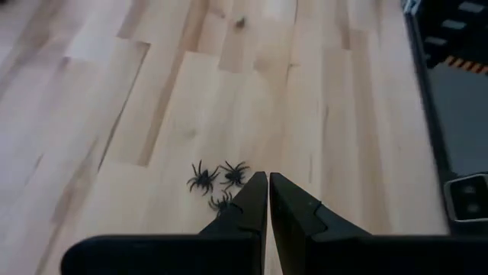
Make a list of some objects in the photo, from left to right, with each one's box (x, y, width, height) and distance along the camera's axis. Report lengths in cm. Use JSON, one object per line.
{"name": "black plastic spider", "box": [187, 160, 33, 36], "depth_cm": 24.5}
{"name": "black plastic spider", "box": [208, 190, 25, 27], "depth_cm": 23.7}
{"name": "black plastic spider", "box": [220, 161, 30, 29], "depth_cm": 25.1}
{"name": "black plastic spider", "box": [235, 17, 11, 12], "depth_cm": 34.0}

